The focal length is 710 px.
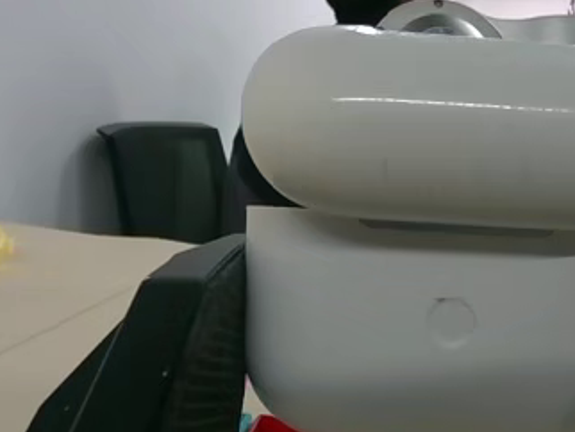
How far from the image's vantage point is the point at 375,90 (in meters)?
0.079

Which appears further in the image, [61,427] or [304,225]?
[304,225]

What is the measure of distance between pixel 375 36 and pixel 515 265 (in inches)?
1.29

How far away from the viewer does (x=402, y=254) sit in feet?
0.283

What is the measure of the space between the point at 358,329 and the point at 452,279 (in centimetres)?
1.3

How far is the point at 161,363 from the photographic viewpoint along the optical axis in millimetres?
69

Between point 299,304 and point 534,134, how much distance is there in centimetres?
3.5

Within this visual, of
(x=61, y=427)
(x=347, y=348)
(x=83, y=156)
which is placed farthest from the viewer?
(x=83, y=156)

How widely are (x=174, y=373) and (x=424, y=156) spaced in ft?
0.116

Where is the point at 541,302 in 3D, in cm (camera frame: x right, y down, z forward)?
(3.1, 1.1, 8.4)

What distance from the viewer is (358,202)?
0.272 ft

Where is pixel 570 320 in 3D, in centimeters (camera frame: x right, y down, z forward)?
(3.5, 1.3, 8.3)

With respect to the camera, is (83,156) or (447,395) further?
(83,156)

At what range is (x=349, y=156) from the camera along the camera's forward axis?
8.0 cm

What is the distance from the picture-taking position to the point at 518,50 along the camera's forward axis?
8.1 centimetres

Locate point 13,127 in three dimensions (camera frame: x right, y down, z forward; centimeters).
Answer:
(-36.0, -11.7, 98.8)

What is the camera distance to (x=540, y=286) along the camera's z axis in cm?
8.4

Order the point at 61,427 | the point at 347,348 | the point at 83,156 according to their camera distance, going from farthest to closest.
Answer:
the point at 83,156 → the point at 347,348 → the point at 61,427

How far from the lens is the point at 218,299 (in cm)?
8.4

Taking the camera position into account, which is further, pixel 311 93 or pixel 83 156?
pixel 83 156

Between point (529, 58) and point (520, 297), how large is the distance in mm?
29

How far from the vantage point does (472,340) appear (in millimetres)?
85
